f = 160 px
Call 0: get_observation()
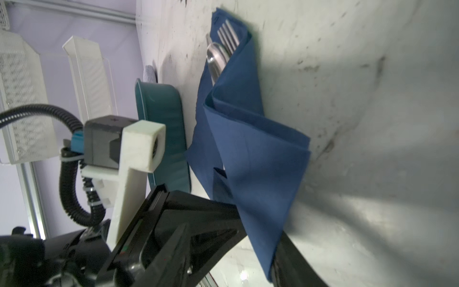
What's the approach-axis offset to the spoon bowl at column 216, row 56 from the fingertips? 99mm
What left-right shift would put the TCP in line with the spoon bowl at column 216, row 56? left by 7mm
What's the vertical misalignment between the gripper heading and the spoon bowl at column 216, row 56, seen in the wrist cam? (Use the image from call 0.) up by 84mm
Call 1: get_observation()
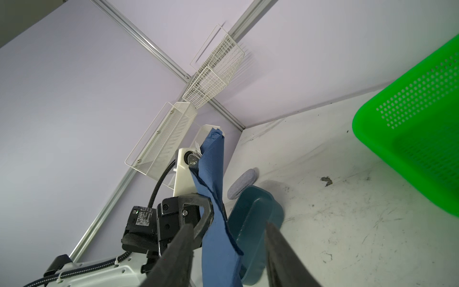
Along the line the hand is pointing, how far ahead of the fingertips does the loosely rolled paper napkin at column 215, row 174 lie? 88mm
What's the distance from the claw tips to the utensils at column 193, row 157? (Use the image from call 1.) 176mm
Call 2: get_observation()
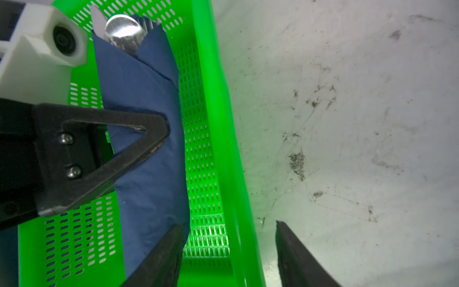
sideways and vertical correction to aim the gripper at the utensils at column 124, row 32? left by 76mm / up by 100mm
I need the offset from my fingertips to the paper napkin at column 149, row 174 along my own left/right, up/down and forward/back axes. left by 52mm / up by 18mm / forward by 27mm
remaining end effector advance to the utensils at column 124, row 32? 82mm
